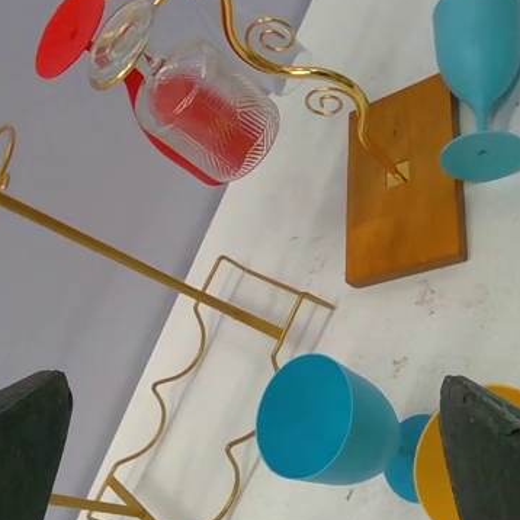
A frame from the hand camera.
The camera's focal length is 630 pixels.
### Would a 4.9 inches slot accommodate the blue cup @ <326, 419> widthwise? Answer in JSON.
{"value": true}

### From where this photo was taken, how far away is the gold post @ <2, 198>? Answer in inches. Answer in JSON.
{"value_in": 18.1}

